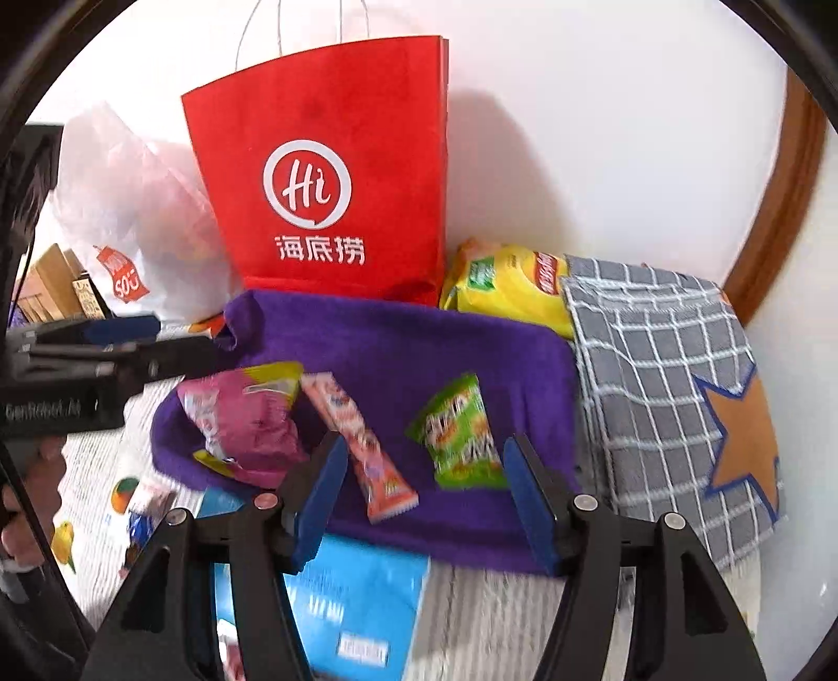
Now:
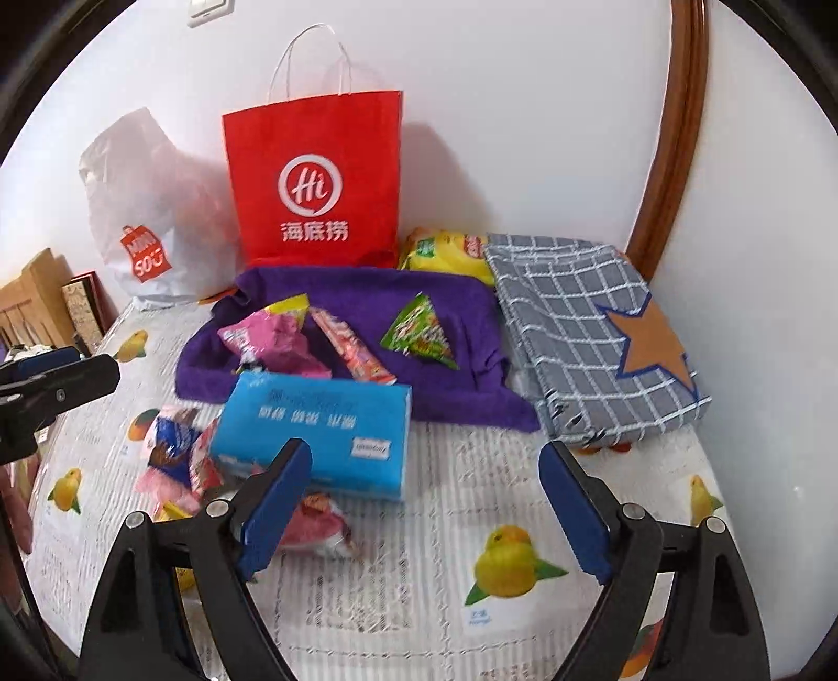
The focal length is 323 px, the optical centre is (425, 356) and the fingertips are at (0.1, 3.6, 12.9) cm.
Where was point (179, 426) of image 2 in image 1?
[151, 521]
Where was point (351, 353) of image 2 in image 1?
[358, 456]
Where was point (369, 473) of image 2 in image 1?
[361, 674]
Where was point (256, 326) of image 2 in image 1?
[229, 405]
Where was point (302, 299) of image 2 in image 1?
[293, 365]
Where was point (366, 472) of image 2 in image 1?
[356, 673]
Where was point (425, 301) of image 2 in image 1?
[472, 387]
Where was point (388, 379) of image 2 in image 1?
[408, 498]
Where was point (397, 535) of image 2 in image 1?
out of view
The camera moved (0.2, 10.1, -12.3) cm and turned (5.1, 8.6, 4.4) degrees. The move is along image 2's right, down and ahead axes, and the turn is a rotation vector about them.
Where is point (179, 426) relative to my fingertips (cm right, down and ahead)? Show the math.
In image 1: (151, 521)
Lens distortion: too large to triangulate
Depth by eye ≈ 24.2 cm
Right of the camera ≈ -24.1 cm
Down from the camera ≈ 6.9 cm
Offset = (right, down, depth) − fingertips = (-24.1, 6.9, 24.2) − (0.1, 3.6, 12.9) = (-24.2, 3.3, 11.3) cm
Is that point where the fingertips would close? no
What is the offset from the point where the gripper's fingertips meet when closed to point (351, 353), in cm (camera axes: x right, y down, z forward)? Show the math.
In image 1: (358, 456)
Lens distortion: small
Corrected for the turn = (358, 456) rotated by (-5.1, -8.6, -4.4) degrees = (312, 501)
Parallax in y = 501 − 353 = 148 px
Pixels from centre = 501 − 356 = 145 px
Depth = (focal length × move down − pixels from centre × move ahead) ÷ parallax = (323 × 10.1 − 145 × (-12.3)) ÷ 148 = (3262.3 − (-1783.5)) ÷ 148 = 5045.8 ÷ 148 = 34.1 cm
Right of the camera ≈ -8.0 cm
Down from the camera ≈ -0.3 cm
Offset = (right, down, depth) − fingertips = (-8.0, -0.3, 34.1) − (0.1, 3.6, 12.9) = (-8.1, -3.9, 21.2) cm
Is that point where the fingertips would close? no
